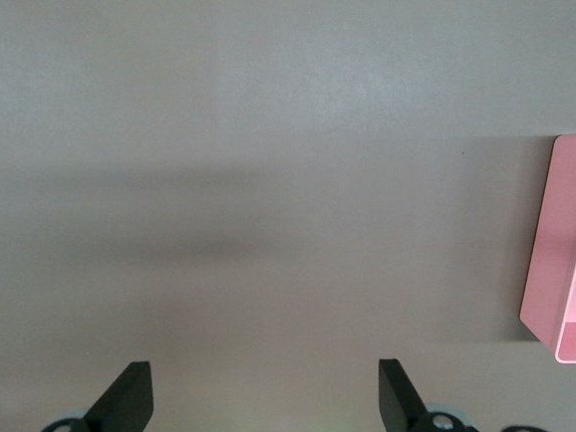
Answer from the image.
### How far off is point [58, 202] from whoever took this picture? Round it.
I'd estimate 57 centimetres.

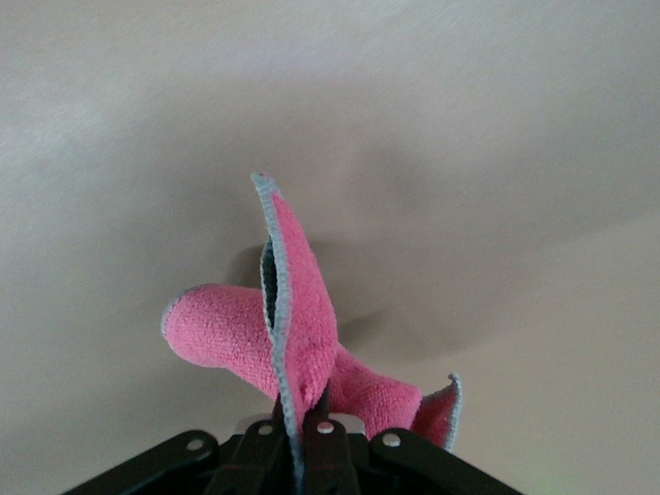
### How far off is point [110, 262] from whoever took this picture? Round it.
I'd estimate 23 centimetres.

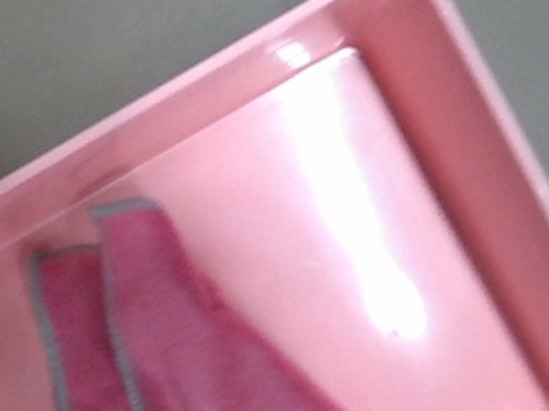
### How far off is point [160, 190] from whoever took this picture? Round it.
I'd estimate 35 centimetres.

